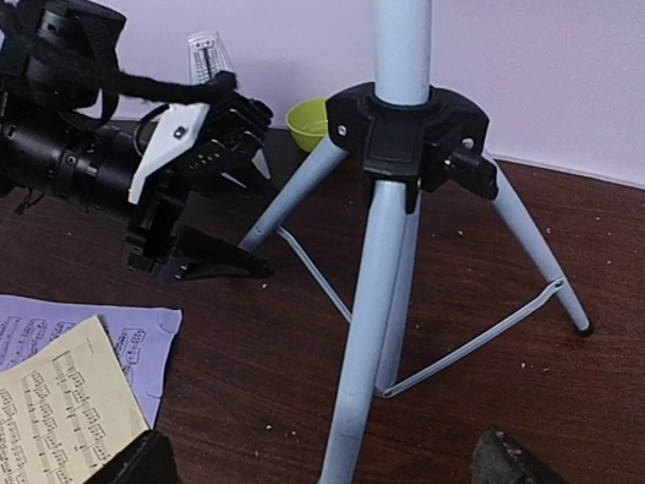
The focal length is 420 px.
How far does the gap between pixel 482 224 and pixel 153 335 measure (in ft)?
1.248

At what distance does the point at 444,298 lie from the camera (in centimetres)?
39.6

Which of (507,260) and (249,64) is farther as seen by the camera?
(249,64)

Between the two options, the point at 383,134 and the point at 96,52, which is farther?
the point at 96,52

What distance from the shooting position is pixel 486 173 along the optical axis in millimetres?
137

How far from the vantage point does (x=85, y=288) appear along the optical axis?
0.437m

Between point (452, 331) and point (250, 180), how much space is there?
228 mm

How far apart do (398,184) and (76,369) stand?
387mm

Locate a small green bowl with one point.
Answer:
(309, 124)

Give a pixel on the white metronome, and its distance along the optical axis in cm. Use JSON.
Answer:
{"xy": [208, 58], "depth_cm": 44.0}

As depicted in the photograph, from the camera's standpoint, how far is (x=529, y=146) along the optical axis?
54.3cm

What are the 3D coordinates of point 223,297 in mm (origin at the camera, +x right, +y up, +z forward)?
(-102, -57, 417)

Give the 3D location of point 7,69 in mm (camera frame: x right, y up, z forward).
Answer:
(-179, 97, 174)

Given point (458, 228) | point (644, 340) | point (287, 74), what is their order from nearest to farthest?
point (644, 340) < point (458, 228) < point (287, 74)

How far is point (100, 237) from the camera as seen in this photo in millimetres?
498

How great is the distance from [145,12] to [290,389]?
0.625m

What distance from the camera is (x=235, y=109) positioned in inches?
7.28

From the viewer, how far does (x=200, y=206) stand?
1.707ft

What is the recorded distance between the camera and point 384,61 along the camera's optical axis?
0.125 m
